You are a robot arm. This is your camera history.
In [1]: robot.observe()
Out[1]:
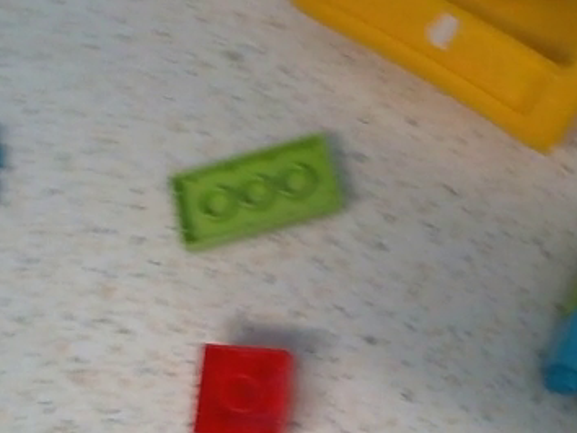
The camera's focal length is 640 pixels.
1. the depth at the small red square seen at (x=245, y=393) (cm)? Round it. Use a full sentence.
Relative to the camera, the small red square seen at (x=245, y=393) sits at a depth of 22cm.
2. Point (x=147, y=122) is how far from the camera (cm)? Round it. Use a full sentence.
In this image, the depth of point (x=147, y=122) is roughly 28cm.
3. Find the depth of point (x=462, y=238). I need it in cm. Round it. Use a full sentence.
The camera sees point (x=462, y=238) at a depth of 24cm.
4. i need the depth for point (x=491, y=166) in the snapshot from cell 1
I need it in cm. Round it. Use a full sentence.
From the lens, point (x=491, y=166) in the snapshot from cell 1 is about 25cm away.
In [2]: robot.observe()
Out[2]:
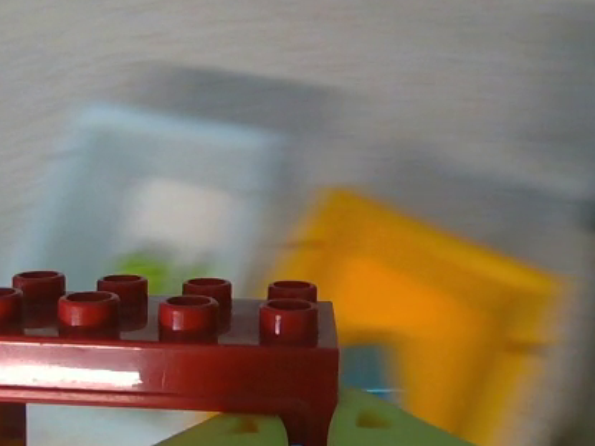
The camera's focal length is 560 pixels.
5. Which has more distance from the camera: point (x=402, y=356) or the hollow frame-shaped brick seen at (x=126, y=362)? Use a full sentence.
Of the hollow frame-shaped brick seen at (x=126, y=362) and point (x=402, y=356), the more remote from the camera is point (x=402, y=356).
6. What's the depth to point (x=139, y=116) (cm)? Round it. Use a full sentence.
The distance from the camera to point (x=139, y=116) is 31cm.
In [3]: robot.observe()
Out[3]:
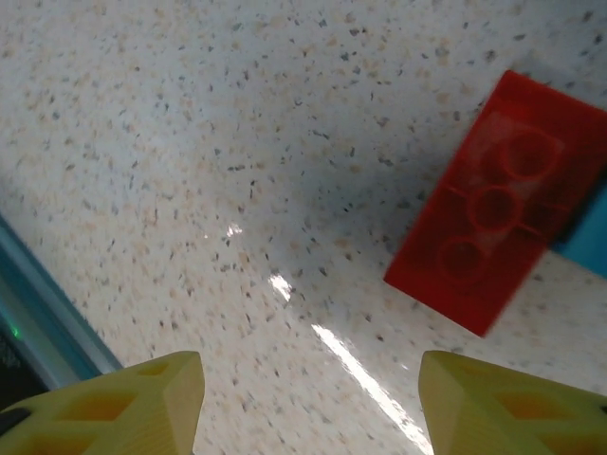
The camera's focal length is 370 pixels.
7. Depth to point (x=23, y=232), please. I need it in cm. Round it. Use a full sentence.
The camera sees point (x=23, y=232) at a depth of 17cm.
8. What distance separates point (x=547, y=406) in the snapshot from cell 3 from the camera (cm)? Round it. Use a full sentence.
The photo places point (x=547, y=406) in the snapshot from cell 3 at a depth of 7cm.
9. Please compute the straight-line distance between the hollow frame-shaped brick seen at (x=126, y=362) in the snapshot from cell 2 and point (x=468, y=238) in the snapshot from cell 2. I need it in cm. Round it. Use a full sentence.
The hollow frame-shaped brick seen at (x=126, y=362) in the snapshot from cell 2 and point (x=468, y=238) in the snapshot from cell 2 are 29cm apart.
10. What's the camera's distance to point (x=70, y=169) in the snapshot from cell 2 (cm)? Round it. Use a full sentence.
The photo places point (x=70, y=169) in the snapshot from cell 2 at a depth of 32cm.
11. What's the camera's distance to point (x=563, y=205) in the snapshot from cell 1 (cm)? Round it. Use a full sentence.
By my estimate, point (x=563, y=205) in the snapshot from cell 1 is 24cm from the camera.
